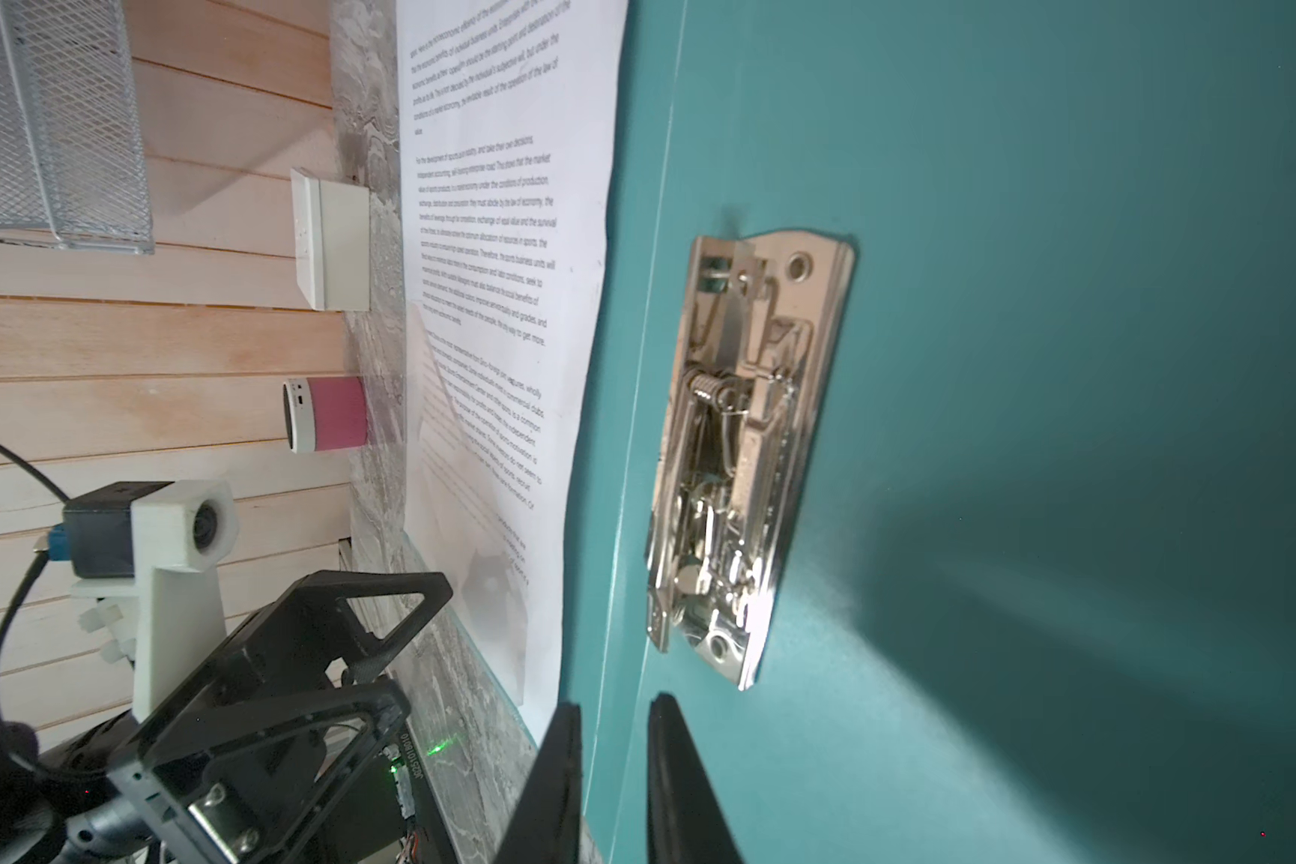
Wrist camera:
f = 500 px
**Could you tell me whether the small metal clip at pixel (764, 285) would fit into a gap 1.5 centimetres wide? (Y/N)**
N

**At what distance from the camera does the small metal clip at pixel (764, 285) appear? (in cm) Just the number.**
10.6

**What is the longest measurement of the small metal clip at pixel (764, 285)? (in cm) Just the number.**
9.6

